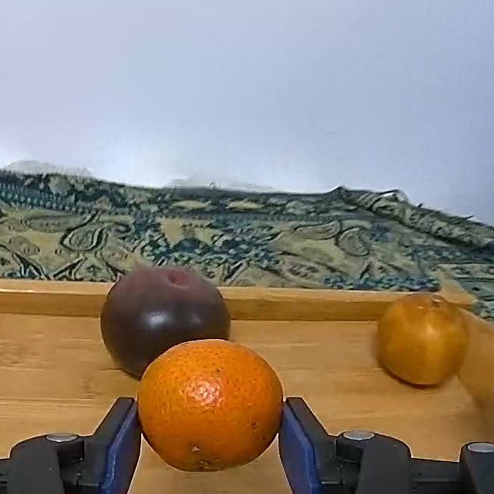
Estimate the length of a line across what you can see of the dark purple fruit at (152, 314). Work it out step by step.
Physical span ≈ 6.3 cm
Edges: (102, 337), (217, 287)
Span in pixels = √((217 − 102)² + (337 − 287)²) = 125 px
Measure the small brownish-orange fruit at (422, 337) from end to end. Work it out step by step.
Physical span ≈ 5.2 cm
Edges: (422, 294), (422, 388)
Span in pixels = 388 − 294 = 94 px
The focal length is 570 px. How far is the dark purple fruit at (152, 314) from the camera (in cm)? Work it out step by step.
Depth = focal length × physical span / span in pixels = 570 × 6.3 / 125 = 28.7 cm
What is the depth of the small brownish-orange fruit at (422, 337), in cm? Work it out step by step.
Depth = focal length × physical span / span in pixels = 570 × 5.2 / 94 = 31.5 cm
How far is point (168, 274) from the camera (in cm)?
28.9
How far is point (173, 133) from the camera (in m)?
0.599
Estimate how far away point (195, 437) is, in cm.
13.1
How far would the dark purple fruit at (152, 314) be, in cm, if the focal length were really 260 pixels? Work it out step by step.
Depth = focal length × physical span / span in pixels = 260 × 6.3 / 125 = 13.1 cm
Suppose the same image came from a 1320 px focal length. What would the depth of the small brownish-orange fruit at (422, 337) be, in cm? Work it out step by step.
Depth = focal length × physical span / span in pixels = 1320 × 5.2 / 94 = 73.0 cm
